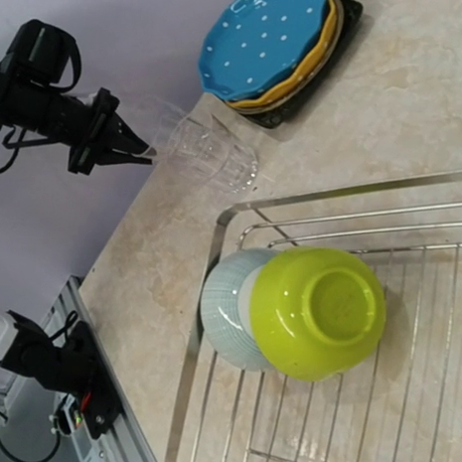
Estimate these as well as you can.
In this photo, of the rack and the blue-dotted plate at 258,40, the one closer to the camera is the rack.
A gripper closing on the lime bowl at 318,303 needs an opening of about 10.4cm.
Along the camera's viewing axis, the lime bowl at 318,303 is 36.4cm out.
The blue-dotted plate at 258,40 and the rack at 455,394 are 47.8cm apart.
